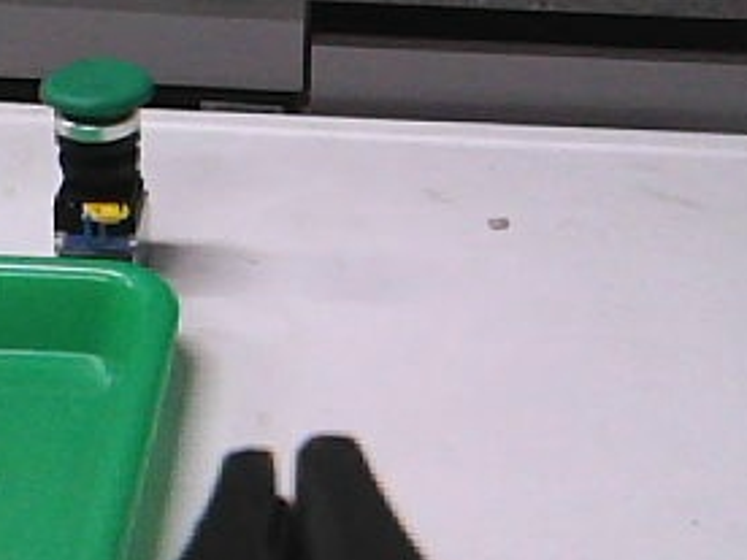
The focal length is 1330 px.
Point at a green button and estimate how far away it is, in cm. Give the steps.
Location: (93, 90)
Opposite edges: (41, 90), (152, 90)
Size in the image = 152 − 41 = 111 px
Physical size ≈ 3.7 cm
Distance = focal length × physical size ÷ size in the image = 1330 × 3.7 ÷ 111 = 44.3 cm
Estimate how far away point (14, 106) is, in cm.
61.3
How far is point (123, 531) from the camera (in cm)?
33.7
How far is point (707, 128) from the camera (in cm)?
60.9
